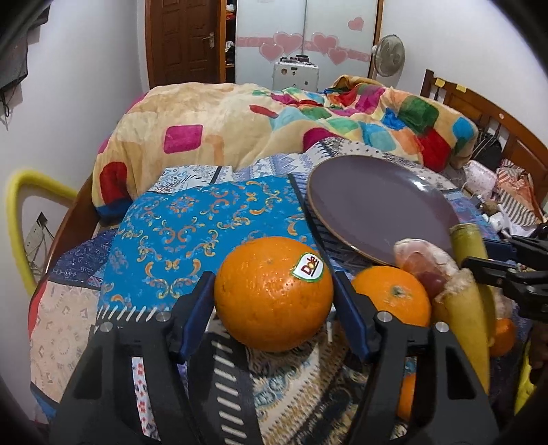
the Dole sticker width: 1.4 cm
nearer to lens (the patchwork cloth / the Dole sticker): the Dole sticker
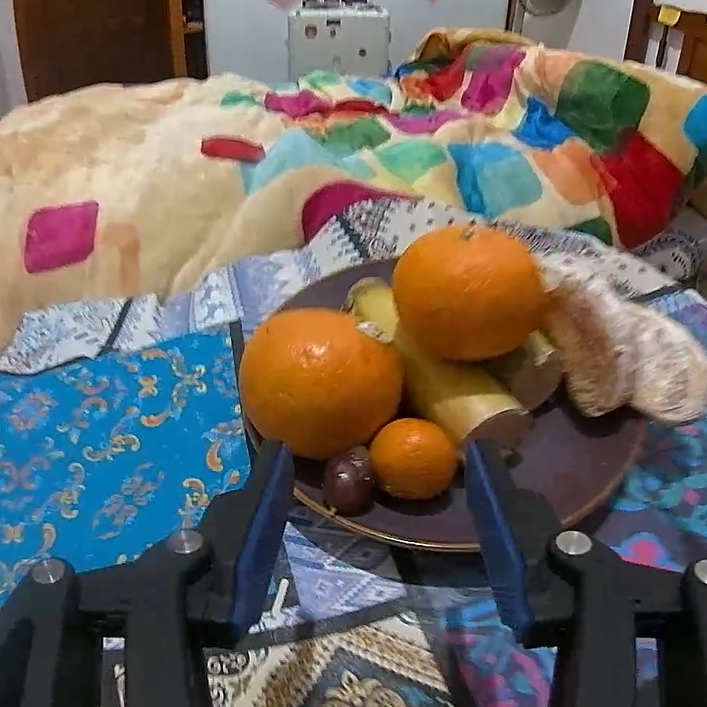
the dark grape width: 1.9 cm
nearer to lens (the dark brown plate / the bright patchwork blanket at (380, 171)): the dark brown plate
